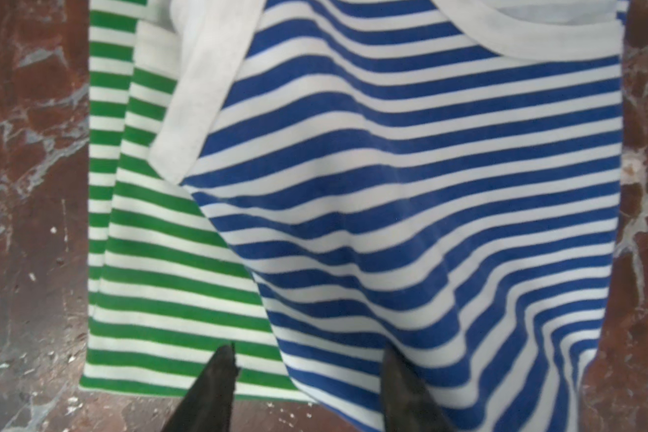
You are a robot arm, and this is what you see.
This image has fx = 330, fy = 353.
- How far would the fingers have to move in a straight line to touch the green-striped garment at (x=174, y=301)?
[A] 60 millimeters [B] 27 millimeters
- A
